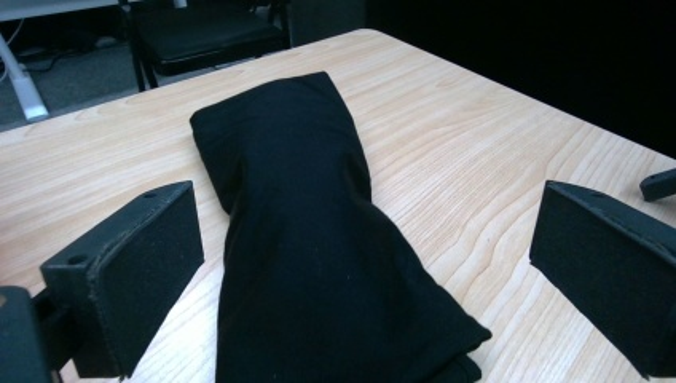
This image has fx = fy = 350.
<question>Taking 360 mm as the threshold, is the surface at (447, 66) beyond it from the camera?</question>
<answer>Yes</answer>
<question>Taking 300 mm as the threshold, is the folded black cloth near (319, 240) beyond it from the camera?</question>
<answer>No</answer>
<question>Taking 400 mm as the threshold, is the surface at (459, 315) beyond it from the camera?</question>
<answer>No</answer>
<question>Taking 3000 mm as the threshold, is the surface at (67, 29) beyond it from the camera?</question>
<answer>No</answer>
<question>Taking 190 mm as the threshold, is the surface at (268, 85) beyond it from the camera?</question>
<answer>Yes</answer>
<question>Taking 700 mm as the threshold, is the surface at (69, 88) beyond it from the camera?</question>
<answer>Yes</answer>
